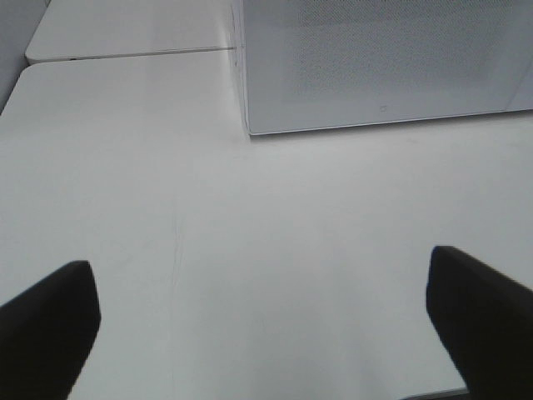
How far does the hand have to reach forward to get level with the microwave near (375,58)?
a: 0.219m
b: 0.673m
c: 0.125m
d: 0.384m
d
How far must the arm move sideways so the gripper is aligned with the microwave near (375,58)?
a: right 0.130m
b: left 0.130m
a
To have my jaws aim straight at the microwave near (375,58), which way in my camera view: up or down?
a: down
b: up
b
